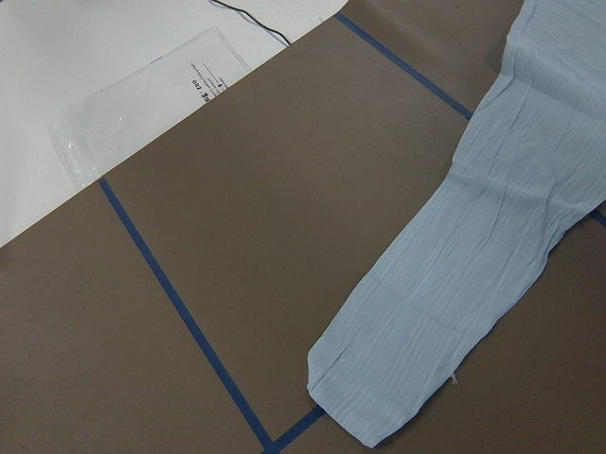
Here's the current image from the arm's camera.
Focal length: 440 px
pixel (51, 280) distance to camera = 52.8 centimeters.
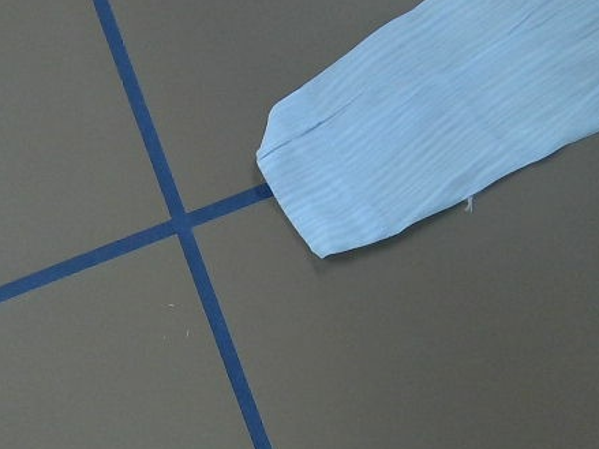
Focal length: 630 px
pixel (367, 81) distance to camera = 42.1 centimeters.
